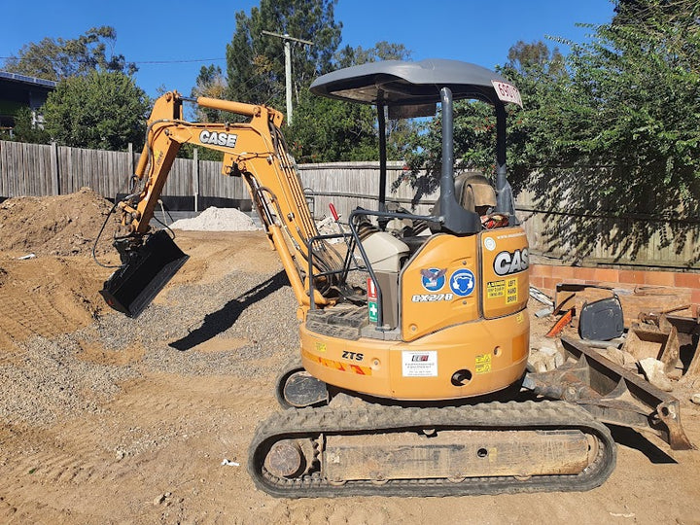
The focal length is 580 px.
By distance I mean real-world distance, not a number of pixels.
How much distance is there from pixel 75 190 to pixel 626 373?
15.2 metres

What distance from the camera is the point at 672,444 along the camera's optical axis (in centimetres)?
398

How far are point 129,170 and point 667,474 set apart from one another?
16.2 metres

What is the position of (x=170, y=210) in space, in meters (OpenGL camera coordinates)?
(-5.68, 1.65, -18.52)

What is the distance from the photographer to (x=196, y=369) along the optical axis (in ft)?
24.0

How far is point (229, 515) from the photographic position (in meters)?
3.97

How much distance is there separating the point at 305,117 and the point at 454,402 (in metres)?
19.4

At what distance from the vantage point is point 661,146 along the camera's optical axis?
27.6 ft

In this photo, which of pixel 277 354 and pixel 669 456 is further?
pixel 277 354

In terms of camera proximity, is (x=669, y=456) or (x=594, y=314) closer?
(x=669, y=456)

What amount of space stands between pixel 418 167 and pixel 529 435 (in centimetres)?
1009

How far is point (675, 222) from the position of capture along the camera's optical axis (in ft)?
30.5

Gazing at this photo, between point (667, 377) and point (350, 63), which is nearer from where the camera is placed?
point (667, 377)

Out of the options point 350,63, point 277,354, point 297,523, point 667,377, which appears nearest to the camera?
point 297,523

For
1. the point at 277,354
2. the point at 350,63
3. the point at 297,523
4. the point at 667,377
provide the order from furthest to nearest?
the point at 350,63
the point at 277,354
the point at 667,377
the point at 297,523

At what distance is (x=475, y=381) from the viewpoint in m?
4.07

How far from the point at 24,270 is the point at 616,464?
922 centimetres

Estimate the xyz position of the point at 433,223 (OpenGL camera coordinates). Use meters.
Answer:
(0.57, 0.27, -4.02)

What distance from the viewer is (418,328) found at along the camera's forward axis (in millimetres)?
3990

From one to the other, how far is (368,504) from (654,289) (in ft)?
19.6

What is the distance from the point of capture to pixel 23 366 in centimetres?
672

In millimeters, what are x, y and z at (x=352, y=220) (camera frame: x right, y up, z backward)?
(18, 309, -4273)

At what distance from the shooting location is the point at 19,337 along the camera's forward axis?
737 centimetres
